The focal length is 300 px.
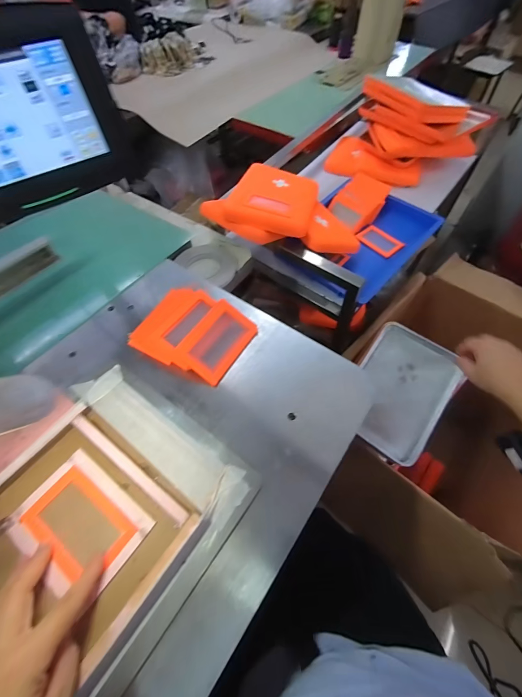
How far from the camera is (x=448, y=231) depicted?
5.508 feet

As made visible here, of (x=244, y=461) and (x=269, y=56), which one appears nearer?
(x=244, y=461)

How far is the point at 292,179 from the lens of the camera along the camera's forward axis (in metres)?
0.699

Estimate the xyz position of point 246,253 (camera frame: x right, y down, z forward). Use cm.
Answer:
(-3.3, -21.4, 67.0)

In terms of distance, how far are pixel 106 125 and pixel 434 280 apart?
109.6cm

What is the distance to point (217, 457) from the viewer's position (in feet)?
1.089

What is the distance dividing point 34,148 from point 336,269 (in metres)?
0.470

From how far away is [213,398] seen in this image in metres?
0.376

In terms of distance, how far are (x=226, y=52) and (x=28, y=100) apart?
1353mm

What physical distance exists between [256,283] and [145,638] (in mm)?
817

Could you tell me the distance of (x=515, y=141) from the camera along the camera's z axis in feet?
4.269

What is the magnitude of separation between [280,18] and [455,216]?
1.364 m

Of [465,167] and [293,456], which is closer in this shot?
[293,456]

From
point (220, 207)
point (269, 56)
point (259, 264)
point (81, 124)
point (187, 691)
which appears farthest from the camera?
point (269, 56)

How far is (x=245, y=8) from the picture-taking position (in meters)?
1.414

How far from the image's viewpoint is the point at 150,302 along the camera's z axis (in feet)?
1.609

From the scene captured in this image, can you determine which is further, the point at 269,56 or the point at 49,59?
the point at 269,56

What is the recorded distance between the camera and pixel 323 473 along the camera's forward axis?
32.3 cm

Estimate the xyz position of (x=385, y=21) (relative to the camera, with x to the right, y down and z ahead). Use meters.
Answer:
(0.510, -1.333, 1.218)

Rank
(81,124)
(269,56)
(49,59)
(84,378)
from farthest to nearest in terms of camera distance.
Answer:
(269,56)
(84,378)
(81,124)
(49,59)

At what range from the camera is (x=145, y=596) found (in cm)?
25.8

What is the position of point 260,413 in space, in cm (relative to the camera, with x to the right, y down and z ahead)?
(0.0, 8.0, 36.5)

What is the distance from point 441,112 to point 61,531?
109.3cm
